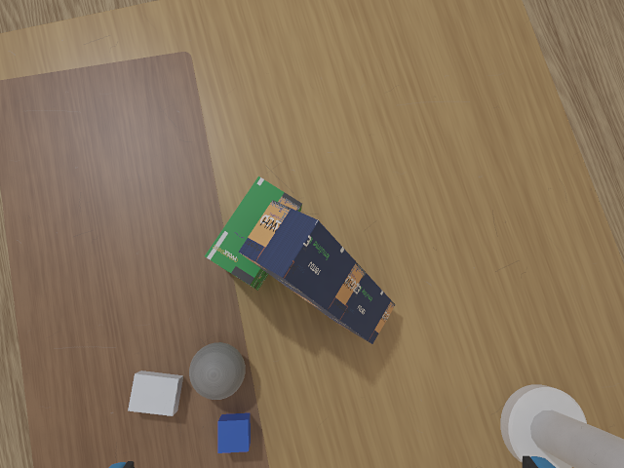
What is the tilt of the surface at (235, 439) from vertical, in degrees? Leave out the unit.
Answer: 90
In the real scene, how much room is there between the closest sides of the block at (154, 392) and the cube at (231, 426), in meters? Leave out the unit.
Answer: 0.047
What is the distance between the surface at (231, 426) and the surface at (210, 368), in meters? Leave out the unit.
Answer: 0.069
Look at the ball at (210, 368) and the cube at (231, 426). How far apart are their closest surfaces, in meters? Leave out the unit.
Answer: 0.021
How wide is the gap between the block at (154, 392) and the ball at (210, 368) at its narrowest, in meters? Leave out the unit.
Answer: 0.013
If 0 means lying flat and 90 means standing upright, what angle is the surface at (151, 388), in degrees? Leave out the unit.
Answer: 0
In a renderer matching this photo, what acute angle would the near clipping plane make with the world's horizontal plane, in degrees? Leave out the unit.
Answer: 10
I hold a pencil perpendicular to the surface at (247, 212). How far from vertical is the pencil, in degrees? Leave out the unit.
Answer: 0
